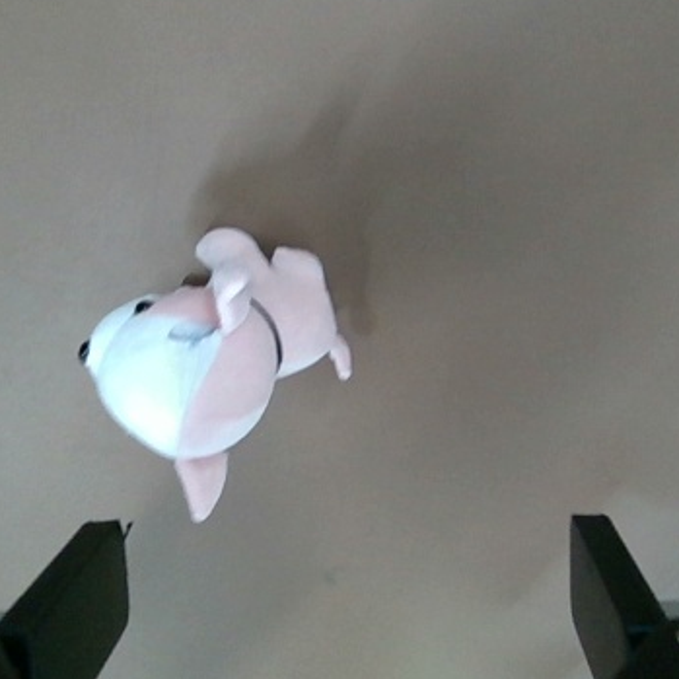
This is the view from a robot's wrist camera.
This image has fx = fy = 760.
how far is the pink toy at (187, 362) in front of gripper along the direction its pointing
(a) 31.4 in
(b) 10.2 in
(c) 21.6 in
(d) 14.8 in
b
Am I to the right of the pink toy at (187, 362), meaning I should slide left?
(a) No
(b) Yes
b
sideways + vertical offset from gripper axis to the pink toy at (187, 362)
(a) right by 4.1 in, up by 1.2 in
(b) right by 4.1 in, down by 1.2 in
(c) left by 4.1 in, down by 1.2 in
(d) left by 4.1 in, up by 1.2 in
c
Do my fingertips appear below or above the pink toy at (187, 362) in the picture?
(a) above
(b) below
b
